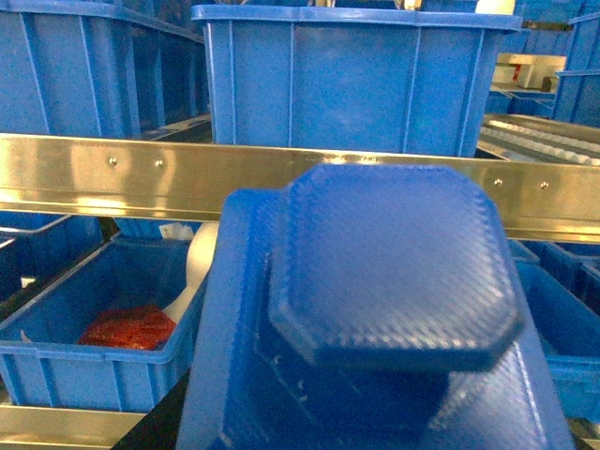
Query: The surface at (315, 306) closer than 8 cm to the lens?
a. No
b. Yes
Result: b.
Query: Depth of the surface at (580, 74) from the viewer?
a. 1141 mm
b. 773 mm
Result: a.
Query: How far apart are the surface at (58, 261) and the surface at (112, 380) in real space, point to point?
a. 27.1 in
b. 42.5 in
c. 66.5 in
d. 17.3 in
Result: a.
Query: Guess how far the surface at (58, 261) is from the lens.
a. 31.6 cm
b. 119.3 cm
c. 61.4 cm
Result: b.
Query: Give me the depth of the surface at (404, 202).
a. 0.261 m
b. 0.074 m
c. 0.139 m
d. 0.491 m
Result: b.
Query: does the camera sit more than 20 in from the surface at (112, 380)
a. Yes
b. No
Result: a.
